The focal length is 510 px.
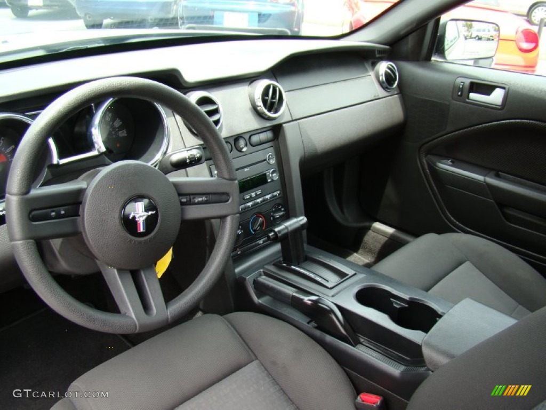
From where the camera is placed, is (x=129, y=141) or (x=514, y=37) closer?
(x=129, y=141)

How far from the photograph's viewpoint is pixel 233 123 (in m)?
1.50

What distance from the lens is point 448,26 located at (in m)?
2.09

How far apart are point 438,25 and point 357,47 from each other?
39 cm

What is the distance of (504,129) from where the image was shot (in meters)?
1.84

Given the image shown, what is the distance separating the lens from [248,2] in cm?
188

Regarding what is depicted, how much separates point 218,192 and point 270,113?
1.69ft

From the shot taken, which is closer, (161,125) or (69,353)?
(161,125)

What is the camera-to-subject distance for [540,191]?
1798mm

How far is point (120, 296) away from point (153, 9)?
1002 millimetres

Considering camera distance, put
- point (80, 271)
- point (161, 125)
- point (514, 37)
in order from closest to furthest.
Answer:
point (80, 271) < point (161, 125) < point (514, 37)

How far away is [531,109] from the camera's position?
175 centimetres

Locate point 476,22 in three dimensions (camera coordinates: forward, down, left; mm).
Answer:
(2119, -762, -849)

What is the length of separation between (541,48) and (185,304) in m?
1.95

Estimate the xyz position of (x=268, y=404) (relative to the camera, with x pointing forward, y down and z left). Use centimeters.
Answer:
(107, 42, 1)

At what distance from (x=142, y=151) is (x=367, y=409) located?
83 cm

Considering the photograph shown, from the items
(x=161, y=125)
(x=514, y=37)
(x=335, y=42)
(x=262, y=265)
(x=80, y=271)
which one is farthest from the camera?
(x=514, y=37)

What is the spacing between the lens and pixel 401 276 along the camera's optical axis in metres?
1.54

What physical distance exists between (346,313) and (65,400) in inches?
26.5

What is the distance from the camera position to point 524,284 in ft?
5.02

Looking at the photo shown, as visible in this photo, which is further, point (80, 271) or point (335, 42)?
point (335, 42)

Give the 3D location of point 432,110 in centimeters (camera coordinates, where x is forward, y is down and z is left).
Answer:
(204, -38, -64)

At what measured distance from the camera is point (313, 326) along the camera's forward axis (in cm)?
133
